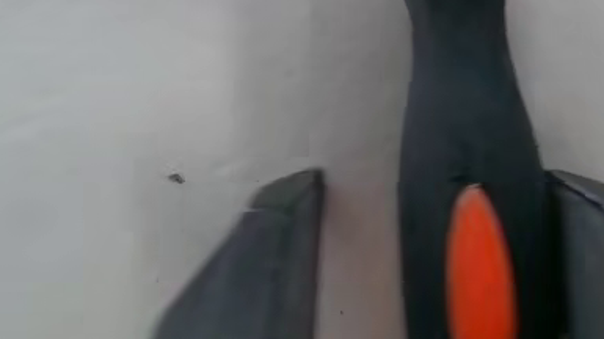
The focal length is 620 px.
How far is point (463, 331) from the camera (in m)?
0.085
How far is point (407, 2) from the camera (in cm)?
9.6
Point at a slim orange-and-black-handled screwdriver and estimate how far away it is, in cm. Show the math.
Pixel: (479, 298)
Endpoints: (402, 145), (532, 133)
Span in the image = √((532 − 402)² + (145 − 133)²) = 131 px
Physical span ≈ 1.9 cm
Depth = focal length × physical span / span in the image = 620 × 1.9 / 131 = 9.0 cm
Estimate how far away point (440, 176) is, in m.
0.087
